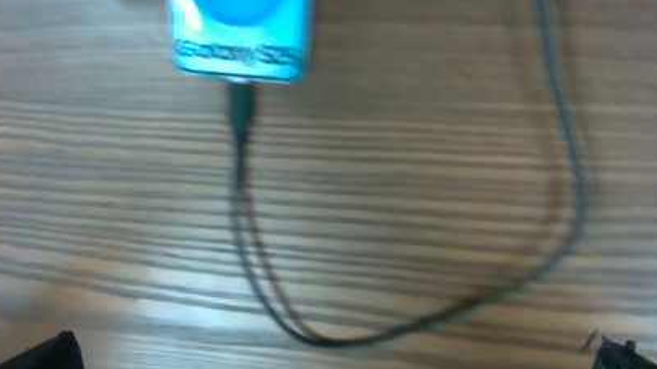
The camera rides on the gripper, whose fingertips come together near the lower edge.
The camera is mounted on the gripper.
I need to move sideways to line up with the charger @ (241, 125), and the move is 5.2 cm to the left.
Along the camera's viewing axis, the charger @ (241, 125) is 28.3 cm out.
